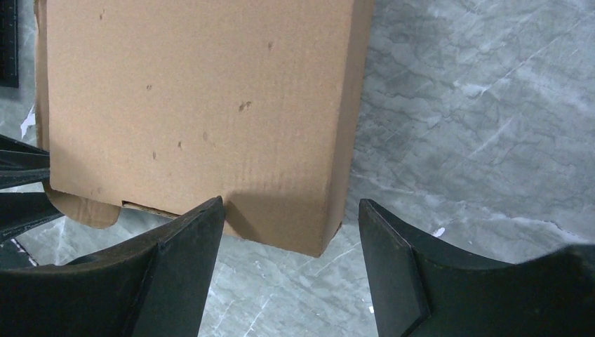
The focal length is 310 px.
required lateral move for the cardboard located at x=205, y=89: left
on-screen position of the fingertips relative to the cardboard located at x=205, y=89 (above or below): below
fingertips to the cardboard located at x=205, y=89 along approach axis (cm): 4.4
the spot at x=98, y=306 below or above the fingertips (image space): below
